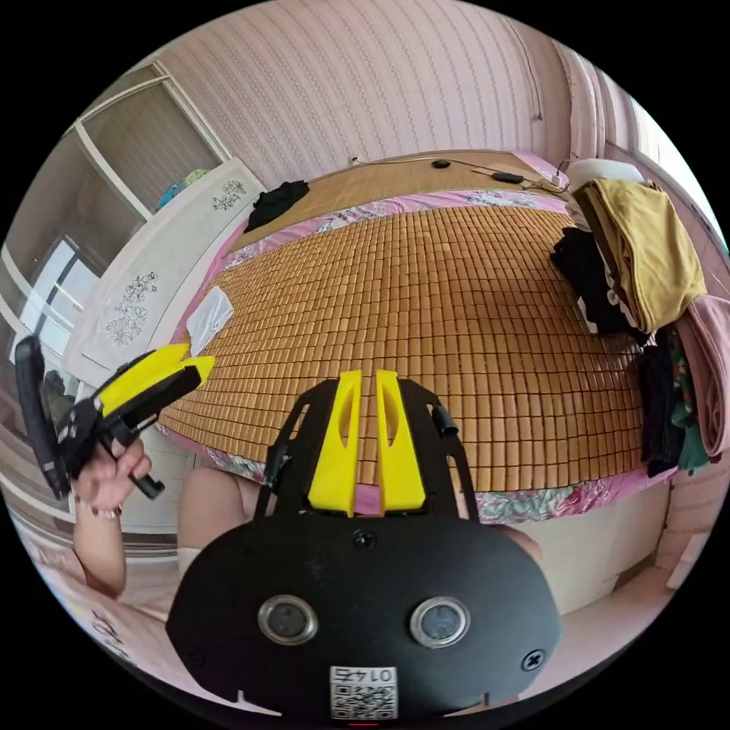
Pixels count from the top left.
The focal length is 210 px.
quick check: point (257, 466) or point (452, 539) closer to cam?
point (452, 539)
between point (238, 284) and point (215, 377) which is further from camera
point (238, 284)
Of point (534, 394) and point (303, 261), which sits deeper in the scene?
point (303, 261)
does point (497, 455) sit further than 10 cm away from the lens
yep
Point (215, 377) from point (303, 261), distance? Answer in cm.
about 46.0 cm
